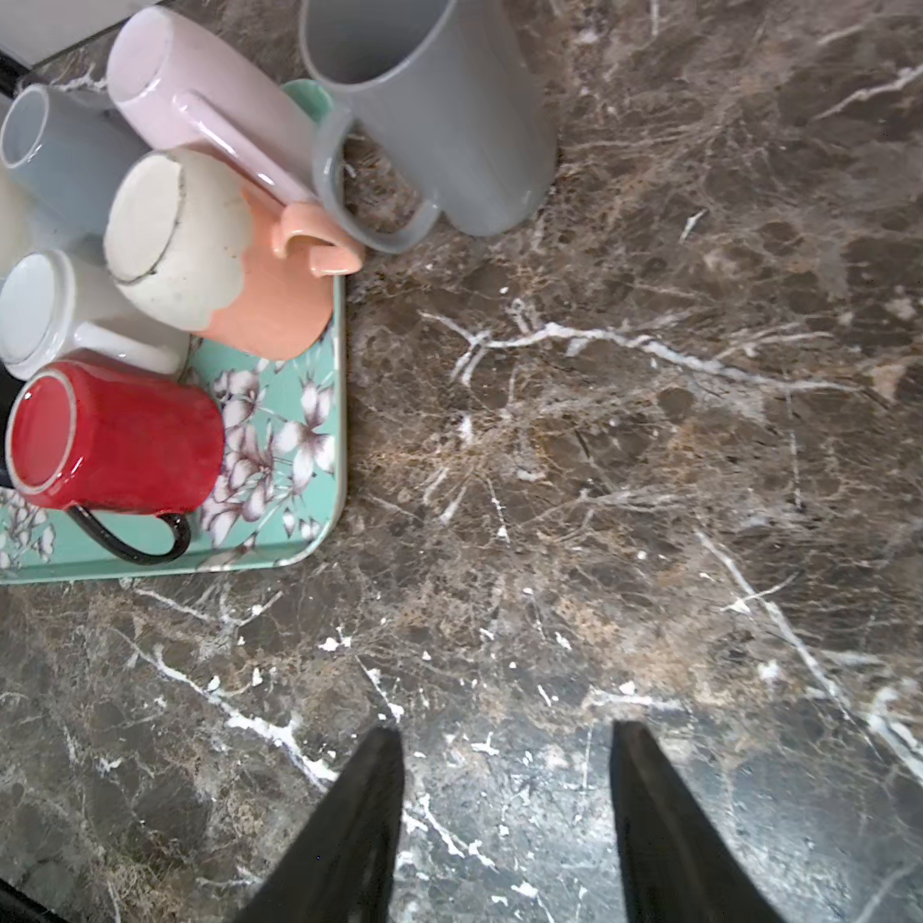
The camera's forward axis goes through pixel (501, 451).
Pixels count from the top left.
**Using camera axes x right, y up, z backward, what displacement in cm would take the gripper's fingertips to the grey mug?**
-2.7, 18.6, -12.3

